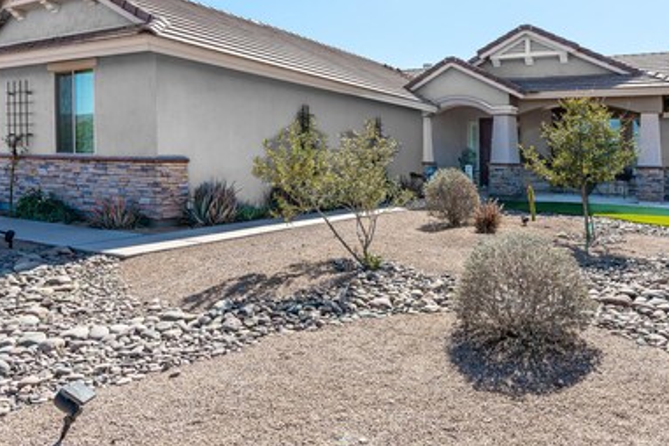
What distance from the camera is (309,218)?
42.9 ft

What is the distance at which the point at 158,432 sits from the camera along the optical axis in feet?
12.4

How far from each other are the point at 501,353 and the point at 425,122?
1442cm

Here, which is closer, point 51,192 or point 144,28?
point 144,28

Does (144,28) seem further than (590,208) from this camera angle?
No

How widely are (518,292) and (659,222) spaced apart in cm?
873

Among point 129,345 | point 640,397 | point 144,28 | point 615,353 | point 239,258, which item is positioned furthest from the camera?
point 144,28

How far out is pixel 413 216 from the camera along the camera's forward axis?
1252 centimetres

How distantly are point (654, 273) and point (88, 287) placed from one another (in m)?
7.67

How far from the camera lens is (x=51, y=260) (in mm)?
8683

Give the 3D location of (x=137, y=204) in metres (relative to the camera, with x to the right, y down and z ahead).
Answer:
(-3.98, -0.44, 11.62)

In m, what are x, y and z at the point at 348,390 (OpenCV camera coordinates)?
(0.14, 1.25, 4.10)

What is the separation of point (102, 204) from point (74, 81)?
10.5ft

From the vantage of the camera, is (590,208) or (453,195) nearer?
(453,195)

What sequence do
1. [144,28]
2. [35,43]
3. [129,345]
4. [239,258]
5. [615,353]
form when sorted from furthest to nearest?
[35,43] > [144,28] > [239,258] > [129,345] > [615,353]

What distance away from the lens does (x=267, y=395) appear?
412cm

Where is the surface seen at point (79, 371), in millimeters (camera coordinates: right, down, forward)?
(-2092, 1221, 4925)

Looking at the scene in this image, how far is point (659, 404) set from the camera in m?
3.51

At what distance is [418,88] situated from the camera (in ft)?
58.9

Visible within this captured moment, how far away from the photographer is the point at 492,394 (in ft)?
12.6

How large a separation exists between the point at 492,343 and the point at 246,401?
2.16 m

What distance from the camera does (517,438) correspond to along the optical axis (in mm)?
3265

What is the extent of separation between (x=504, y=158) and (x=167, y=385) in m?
14.2
